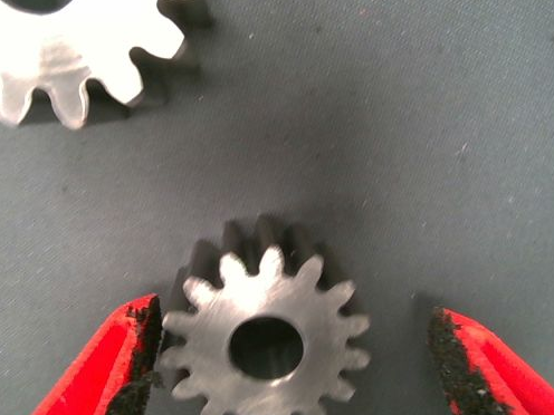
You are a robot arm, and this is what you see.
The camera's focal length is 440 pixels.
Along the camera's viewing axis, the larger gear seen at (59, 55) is 0.07 m out.
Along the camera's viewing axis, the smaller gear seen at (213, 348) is 0.08 m out.
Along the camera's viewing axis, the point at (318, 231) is 0.11 m out.
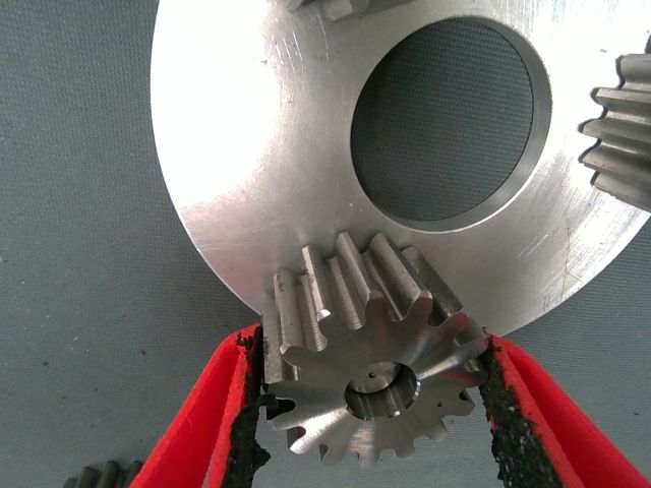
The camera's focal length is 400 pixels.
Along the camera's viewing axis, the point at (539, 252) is 0.11 m out.
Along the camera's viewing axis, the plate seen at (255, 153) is 0.09 m out.
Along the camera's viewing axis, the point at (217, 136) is 0.08 m out.
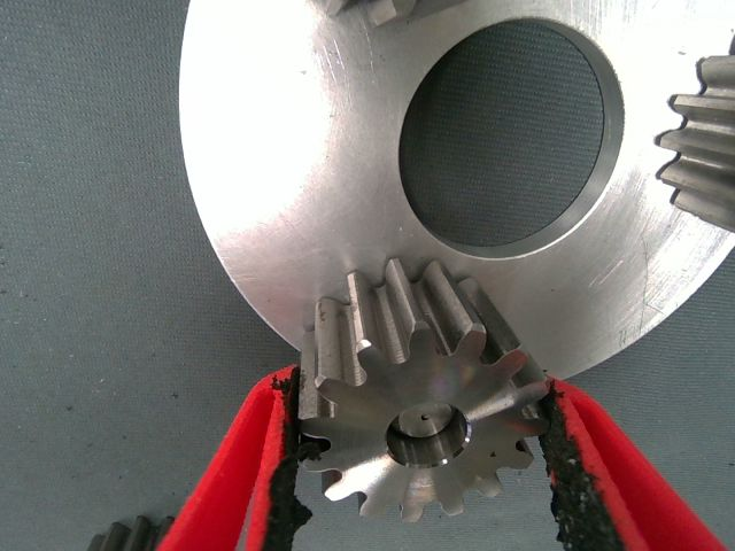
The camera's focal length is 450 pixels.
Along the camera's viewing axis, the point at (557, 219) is 0.11 m out.
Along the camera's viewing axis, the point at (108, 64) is 0.08 m out.
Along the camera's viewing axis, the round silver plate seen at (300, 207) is 0.09 m out.
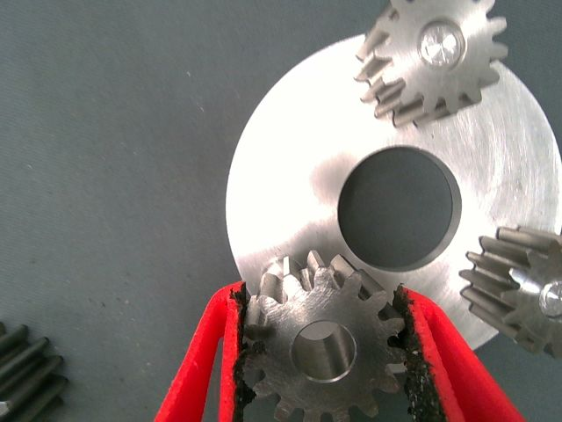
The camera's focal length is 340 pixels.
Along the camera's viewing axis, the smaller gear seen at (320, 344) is 0.09 m out.
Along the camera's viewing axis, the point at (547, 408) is 0.16 m out.
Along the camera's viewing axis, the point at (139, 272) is 0.14 m out.
